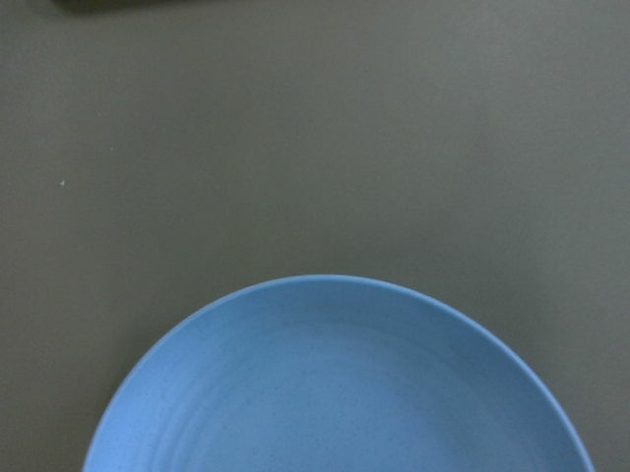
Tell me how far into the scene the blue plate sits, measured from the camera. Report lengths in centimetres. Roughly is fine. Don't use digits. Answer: Twenty-one centimetres.
